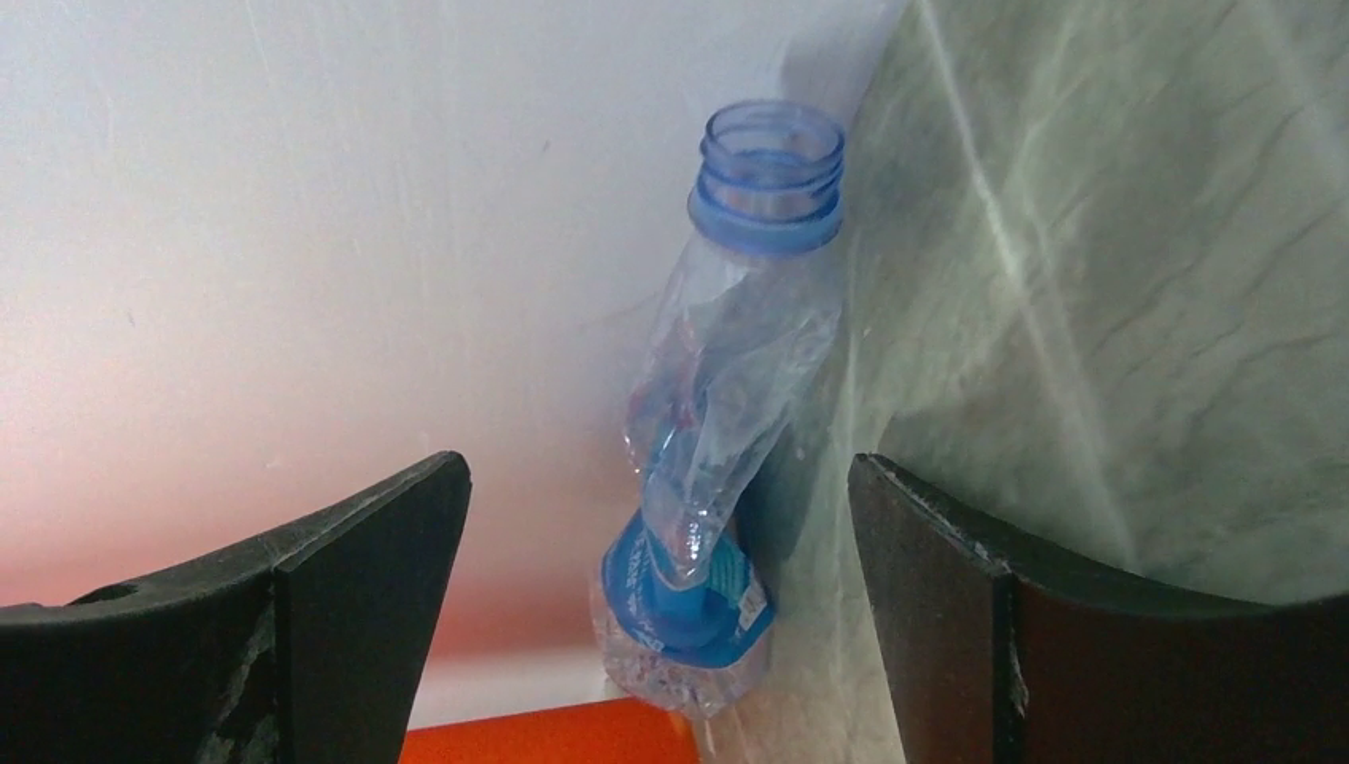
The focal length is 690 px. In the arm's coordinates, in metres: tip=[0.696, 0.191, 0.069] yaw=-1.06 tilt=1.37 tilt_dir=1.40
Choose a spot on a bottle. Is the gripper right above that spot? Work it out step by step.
Bottle: at (751, 306)
Spot straight below the gripper: (867, 447)
Error right in the image ≈ -0.007 m
Error up in the image ≈ 0.033 m
Image right, in the arm's axes = (cos(yaw), sin(yaw)) = (cos(-1.06), sin(-1.06)) = (0.489, -0.872)
Image up, in the arm's axes = (-sin(yaw), cos(yaw)) = (0.872, 0.489)
Move = error right × image right + error up × image up = -0.007 × (0.489, -0.872) + 0.033 × (0.872, 0.489) = (0.025, 0.022) m
Target = tip + move = (0.696, 0.191) + (0.025, 0.022) = (0.721, 0.213) m
Length of the move = √(0.025² + 0.022²) = 0.033 m
Lined up (within 0.02 m)? 0.033 ≥ 0.02, so no
